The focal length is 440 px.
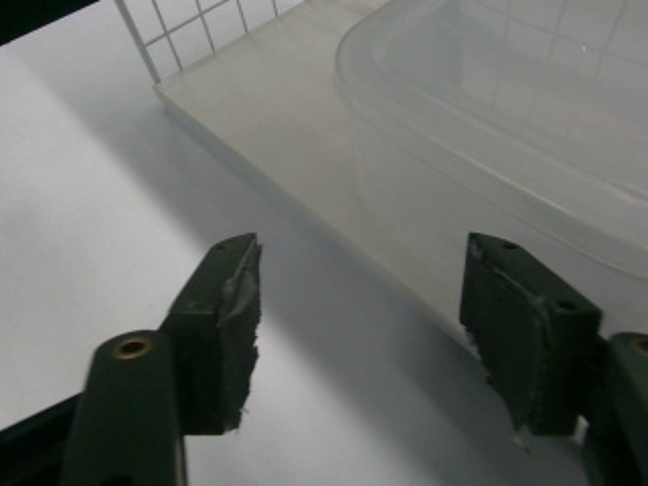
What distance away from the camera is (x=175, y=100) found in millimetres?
241

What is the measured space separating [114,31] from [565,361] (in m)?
0.364

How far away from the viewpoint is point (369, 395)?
15.3 centimetres

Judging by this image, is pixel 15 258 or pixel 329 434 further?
pixel 15 258

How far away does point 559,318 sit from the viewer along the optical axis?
6.9cm

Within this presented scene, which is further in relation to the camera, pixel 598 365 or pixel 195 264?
pixel 195 264

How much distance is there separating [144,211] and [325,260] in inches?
3.80

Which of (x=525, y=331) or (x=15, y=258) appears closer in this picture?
(x=525, y=331)

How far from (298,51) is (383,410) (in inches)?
7.95

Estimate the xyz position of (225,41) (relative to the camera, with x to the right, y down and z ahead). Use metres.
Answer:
(-0.066, -0.135, 0.294)

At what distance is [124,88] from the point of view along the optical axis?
0.919 ft

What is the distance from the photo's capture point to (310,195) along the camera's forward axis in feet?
0.619

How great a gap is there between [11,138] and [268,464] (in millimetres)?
248

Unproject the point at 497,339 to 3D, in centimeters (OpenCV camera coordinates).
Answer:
(3.4, 1.9, 8.6)

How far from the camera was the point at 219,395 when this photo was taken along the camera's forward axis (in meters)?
0.074

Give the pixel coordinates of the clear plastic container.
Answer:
(545, 130)

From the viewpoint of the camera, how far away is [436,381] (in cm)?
15.2

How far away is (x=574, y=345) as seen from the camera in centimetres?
7.1
